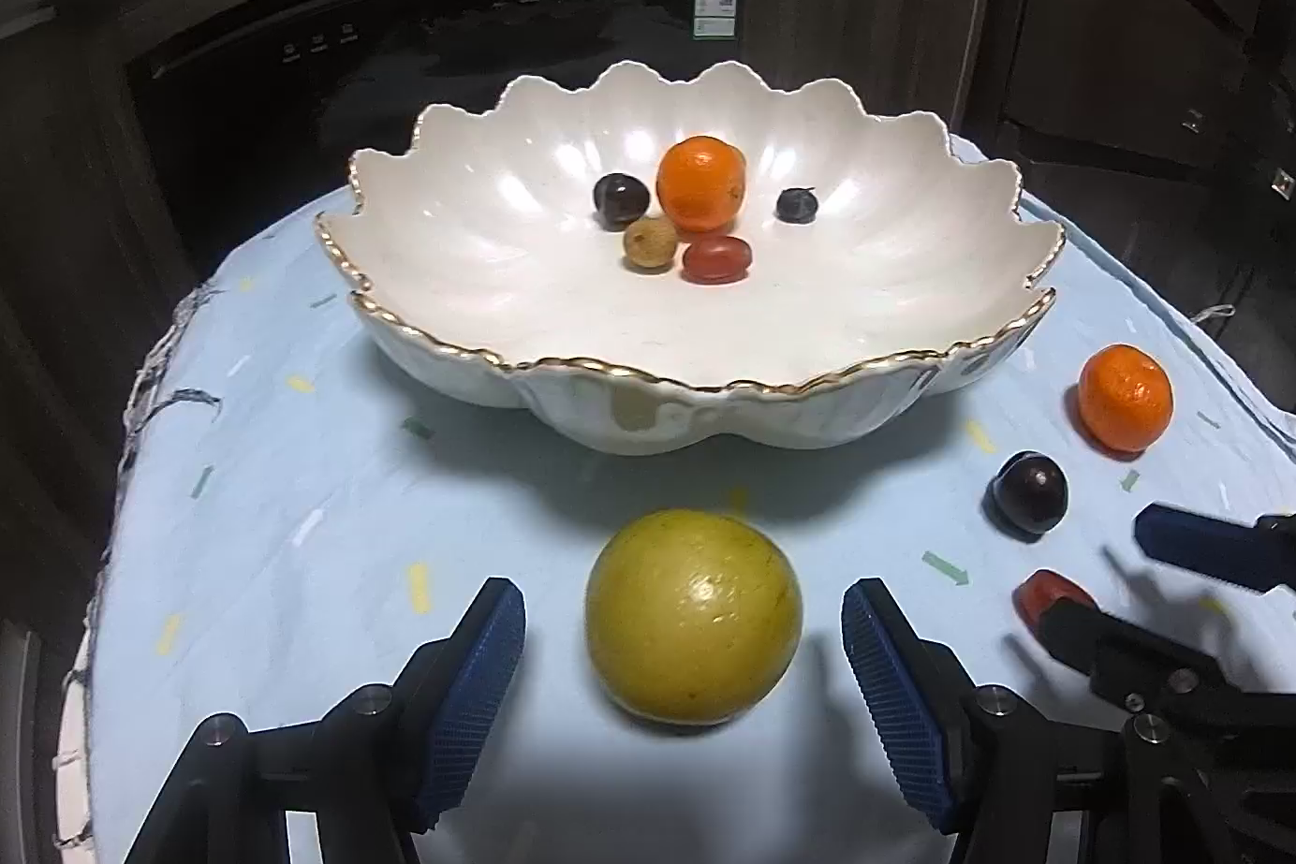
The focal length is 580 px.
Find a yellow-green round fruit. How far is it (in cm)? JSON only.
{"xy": [695, 617], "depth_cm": 10.2}
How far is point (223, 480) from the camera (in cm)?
16.1
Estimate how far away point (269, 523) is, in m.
0.152
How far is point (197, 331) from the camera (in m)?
0.214
